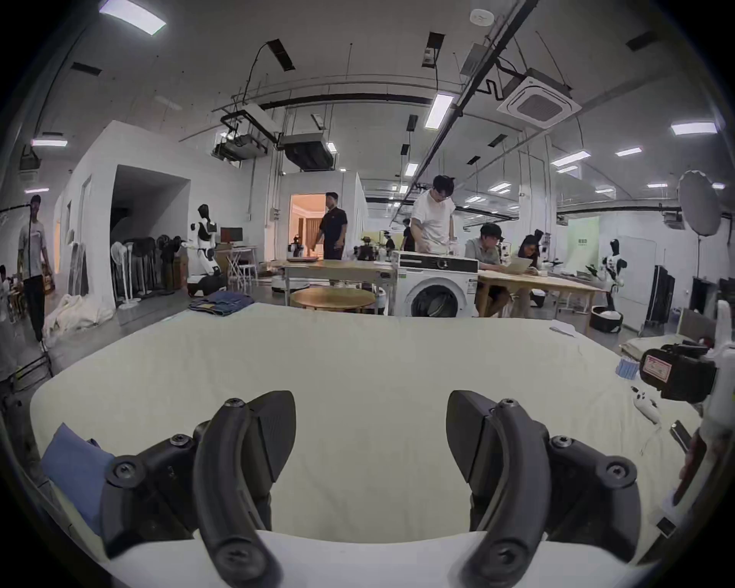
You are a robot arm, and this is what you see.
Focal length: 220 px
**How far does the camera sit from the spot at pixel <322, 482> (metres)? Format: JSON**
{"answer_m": 0.223}

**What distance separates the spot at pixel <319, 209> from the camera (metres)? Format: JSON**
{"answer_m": 6.211}

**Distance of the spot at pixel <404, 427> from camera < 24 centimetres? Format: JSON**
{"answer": false}

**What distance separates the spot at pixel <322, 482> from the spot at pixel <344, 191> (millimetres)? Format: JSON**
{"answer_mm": 6577}

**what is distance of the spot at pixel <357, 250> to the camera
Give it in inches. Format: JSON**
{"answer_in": 113.2}

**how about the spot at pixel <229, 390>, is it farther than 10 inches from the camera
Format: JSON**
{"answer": true}

